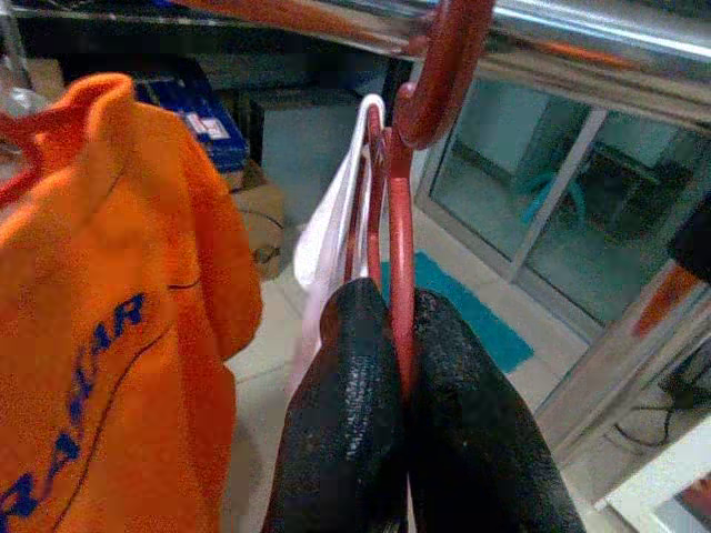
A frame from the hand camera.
Q: What's the distance to the spot at pixel (x=304, y=420) from the camera position? Measure in m. Round it.
A: 0.06 m.
Q: Of the spot at pixel (x=417, y=294) and the spot at pixel (x=71, y=102), which sits deeper in the scene?
A: The spot at pixel (x=71, y=102).
Q: From the camera, how far is the spot at pixel (x=347, y=343)? Measure in m. Round it.
A: 0.07 m.
